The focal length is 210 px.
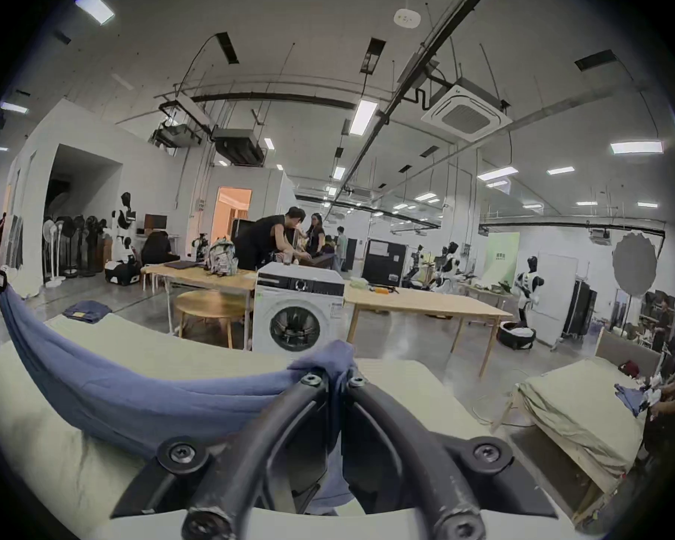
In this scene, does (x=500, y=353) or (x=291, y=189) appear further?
(x=291, y=189)

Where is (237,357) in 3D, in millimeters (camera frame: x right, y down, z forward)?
(-424, 369, 784)

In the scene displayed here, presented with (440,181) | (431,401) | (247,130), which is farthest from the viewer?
(440,181)

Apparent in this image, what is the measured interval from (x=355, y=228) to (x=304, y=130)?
4282 mm

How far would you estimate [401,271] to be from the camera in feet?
11.290

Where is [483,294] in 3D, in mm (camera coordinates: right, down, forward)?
(2992, 472, 3668)

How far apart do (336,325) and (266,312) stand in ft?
1.578

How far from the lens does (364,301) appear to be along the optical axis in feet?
4.679

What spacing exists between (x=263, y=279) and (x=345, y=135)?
746.6cm

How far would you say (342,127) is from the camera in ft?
20.770

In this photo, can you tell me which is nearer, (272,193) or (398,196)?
(272,193)

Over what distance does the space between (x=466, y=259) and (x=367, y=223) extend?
13.094 feet

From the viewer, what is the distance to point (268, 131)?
6749 millimetres

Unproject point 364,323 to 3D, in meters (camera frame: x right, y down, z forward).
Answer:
(0.423, 0.838, 3.264)

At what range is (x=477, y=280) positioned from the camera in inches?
167.57

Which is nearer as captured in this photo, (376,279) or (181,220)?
(376,279)

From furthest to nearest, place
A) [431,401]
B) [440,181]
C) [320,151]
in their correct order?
[320,151] > [440,181] > [431,401]

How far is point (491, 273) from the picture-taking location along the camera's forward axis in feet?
13.449

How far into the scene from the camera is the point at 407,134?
19.454 feet

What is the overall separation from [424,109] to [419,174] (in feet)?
16.835

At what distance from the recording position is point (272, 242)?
6.860 ft

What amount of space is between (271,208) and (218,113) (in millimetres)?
3335

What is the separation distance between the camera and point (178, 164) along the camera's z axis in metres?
4.453
